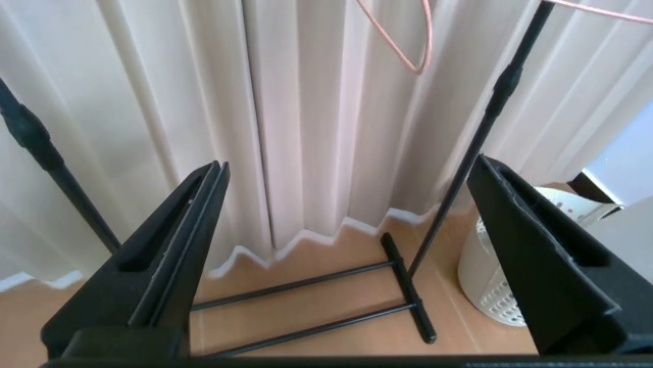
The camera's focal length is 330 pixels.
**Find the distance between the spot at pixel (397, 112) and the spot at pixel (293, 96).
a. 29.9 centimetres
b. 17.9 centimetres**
a

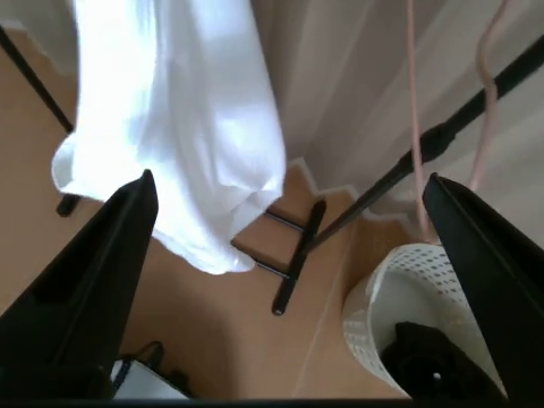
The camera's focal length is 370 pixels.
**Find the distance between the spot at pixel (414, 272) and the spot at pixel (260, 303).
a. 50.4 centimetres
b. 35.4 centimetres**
a

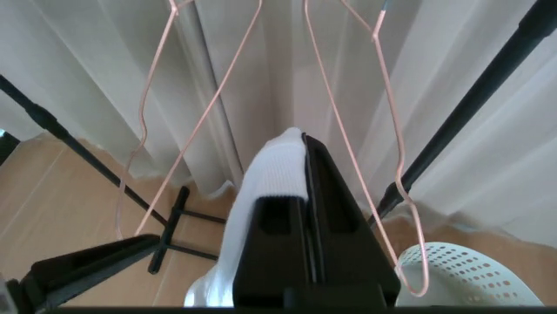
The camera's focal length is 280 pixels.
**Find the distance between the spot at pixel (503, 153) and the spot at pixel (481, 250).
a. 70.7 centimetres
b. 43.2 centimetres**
a

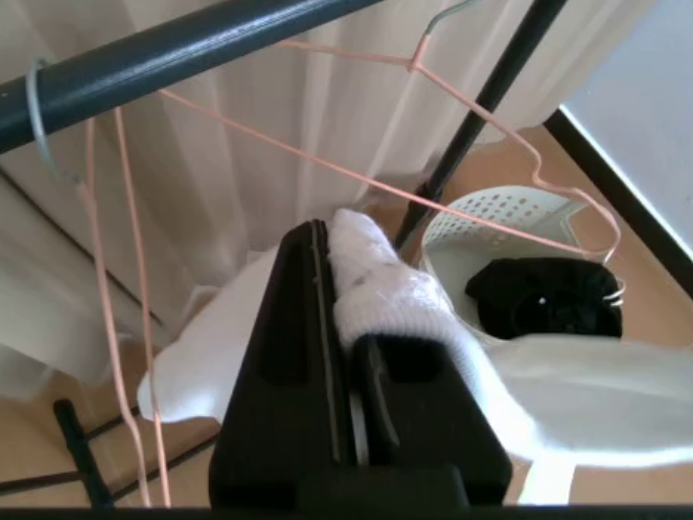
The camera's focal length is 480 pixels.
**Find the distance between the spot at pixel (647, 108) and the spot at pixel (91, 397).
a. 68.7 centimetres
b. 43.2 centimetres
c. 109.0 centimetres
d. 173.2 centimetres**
d

